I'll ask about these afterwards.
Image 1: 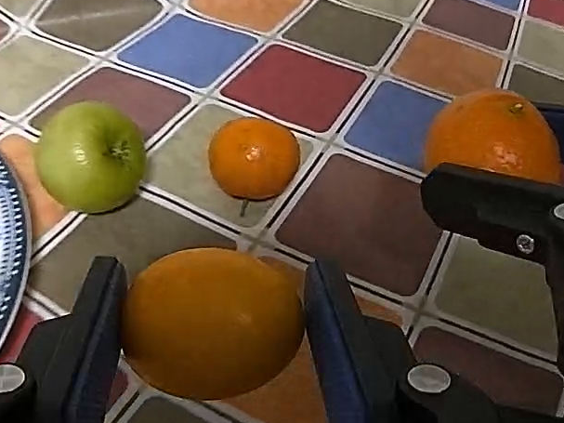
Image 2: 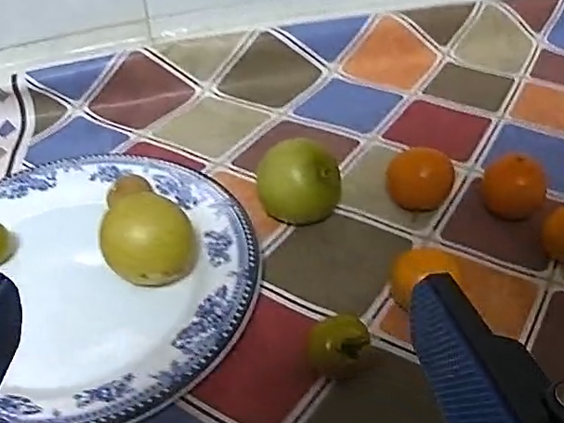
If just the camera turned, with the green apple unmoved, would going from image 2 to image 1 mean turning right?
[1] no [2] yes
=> [2]
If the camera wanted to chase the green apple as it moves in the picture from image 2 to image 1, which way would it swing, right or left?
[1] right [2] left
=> [2]
